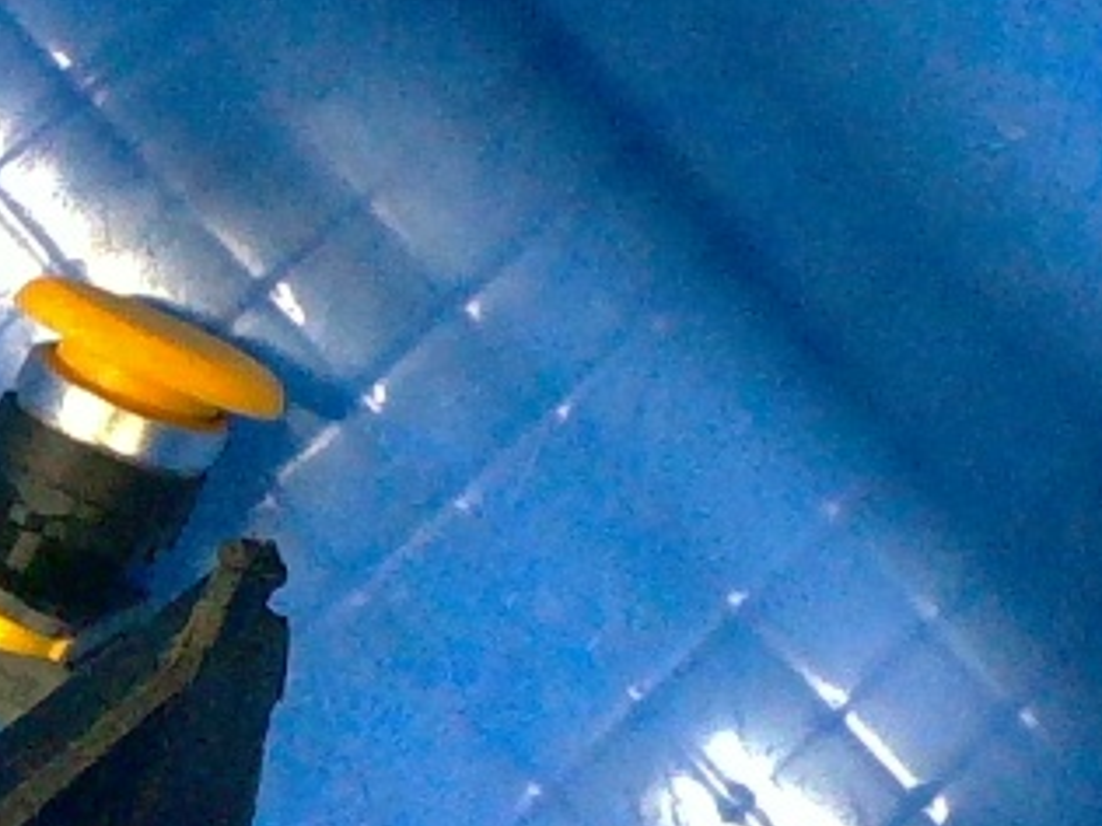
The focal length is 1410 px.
For the yellow domed button cap @ column 152, row 362, the width is 13mm.
From the viewpoint of this photo, the yellow domed button cap @ column 152, row 362 is 186mm away.
Along its longest axis, the yellow domed button cap @ column 152, row 362 measures 36mm.
